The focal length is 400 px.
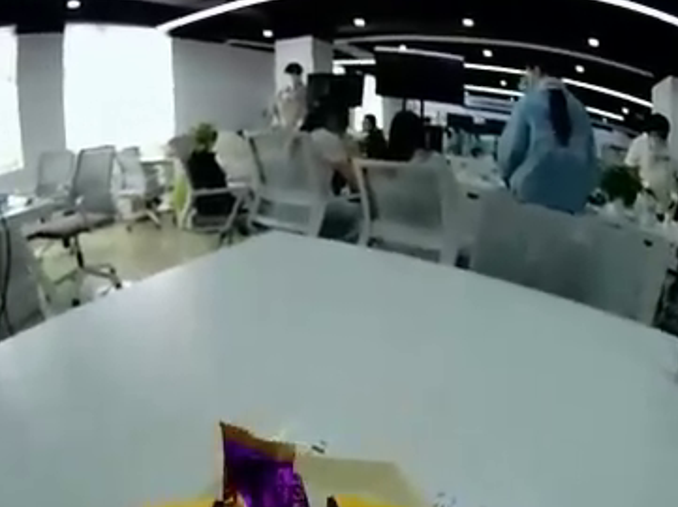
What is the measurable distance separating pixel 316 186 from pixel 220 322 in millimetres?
1454

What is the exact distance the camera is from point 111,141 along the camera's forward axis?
4255 mm

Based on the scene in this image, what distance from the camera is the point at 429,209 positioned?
66.96 inches

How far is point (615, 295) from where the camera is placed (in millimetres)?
780

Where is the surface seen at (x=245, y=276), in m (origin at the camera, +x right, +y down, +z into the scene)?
(-0.173, 0.042, 0.720)

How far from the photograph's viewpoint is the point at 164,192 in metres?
4.116

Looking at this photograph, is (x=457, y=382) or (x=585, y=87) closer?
(x=457, y=382)

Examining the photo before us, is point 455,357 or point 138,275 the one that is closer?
point 455,357

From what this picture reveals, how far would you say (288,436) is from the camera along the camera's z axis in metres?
0.343

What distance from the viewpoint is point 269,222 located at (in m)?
2.119

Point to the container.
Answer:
(393,498)

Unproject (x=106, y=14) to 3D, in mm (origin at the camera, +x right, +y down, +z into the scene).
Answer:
(-2689, -3172, 3693)

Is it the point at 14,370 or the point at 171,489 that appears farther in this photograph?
the point at 14,370

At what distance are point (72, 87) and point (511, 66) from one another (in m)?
6.269

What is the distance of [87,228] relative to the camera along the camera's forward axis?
2.146 meters

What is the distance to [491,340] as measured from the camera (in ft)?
1.802

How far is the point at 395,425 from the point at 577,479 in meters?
0.204

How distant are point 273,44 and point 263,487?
693.3cm
